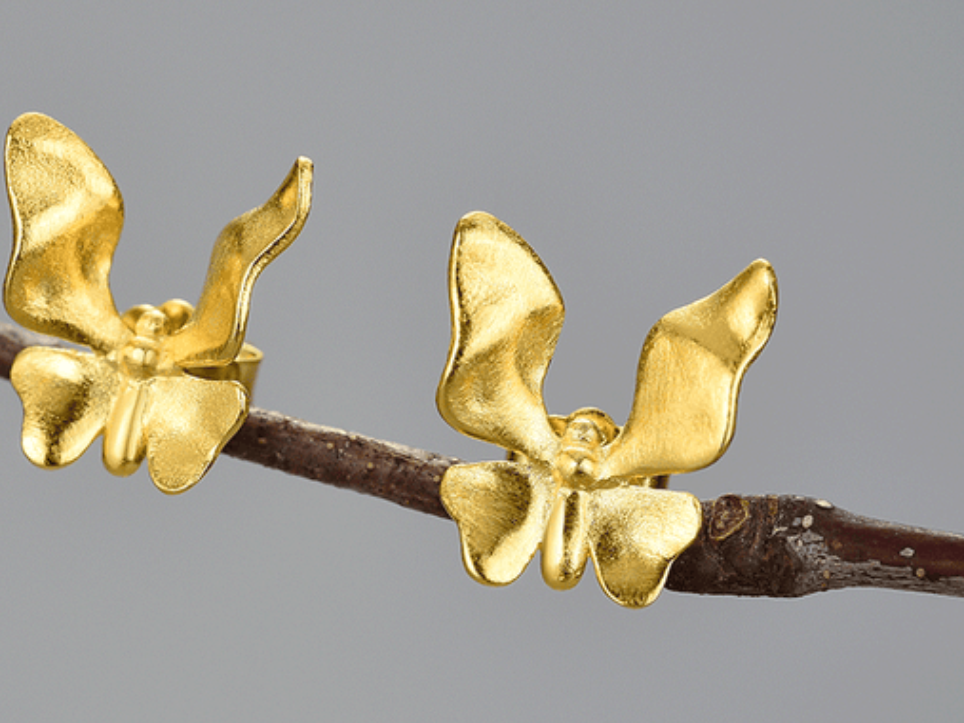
(1) What gripper opening do I need for the gold butterfly earring near <582, 449>?
Solution: 1.6 cm
(2) Estimate the distance that separates the gold butterfly earring near <582, 449> and the butterfly upper wing near <499, 337>.
Solution: 0.6 cm
(3) How far back from the lens is the butterfly upper wing near <499, 337>?
(1) 9.1 cm
(2) 16.1 cm
(3) 5.1 cm
(4) 2.9 cm
Solution: 1
